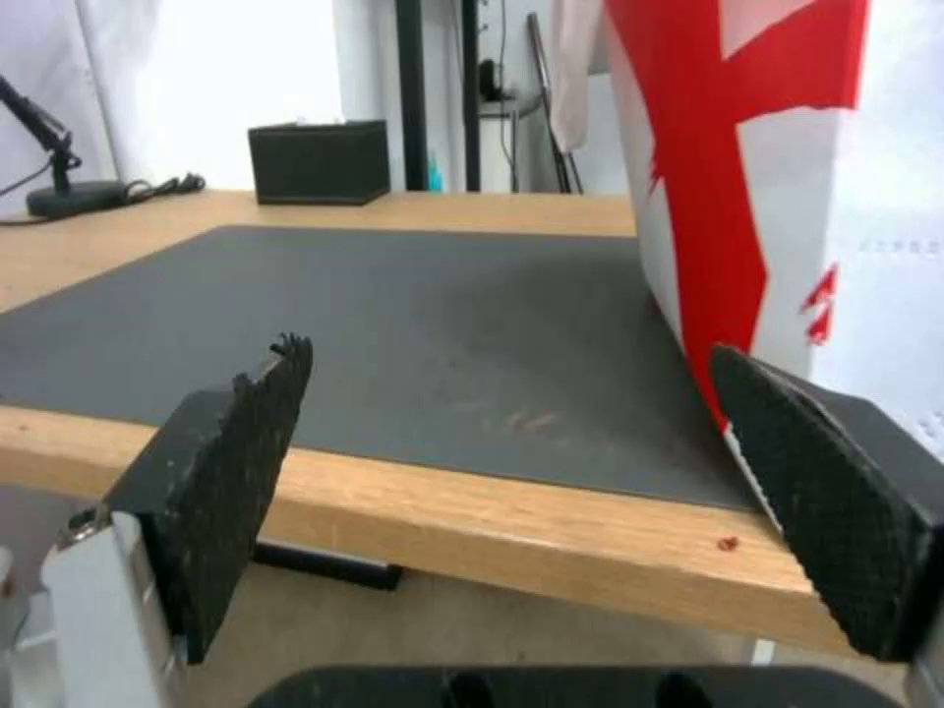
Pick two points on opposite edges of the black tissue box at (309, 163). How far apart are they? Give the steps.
Real size ≈ 22.7 cm
Edge pixels: (253, 166), (387, 161)
Size in the image = √((387 - 253)² + (166 - 161)²) = 134 px
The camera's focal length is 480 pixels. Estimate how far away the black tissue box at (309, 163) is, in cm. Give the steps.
Distance from the camera = focal length · real size / size in the image = 480 · 22.7 / 134 = 81.3 cm
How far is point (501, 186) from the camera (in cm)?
200.8
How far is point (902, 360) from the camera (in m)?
0.188
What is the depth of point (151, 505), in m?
0.067
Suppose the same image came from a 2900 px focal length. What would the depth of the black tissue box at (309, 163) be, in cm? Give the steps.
Distance from the camera = focal length · real size / size in the image = 2900 · 22.7 / 134 = 491.3 cm
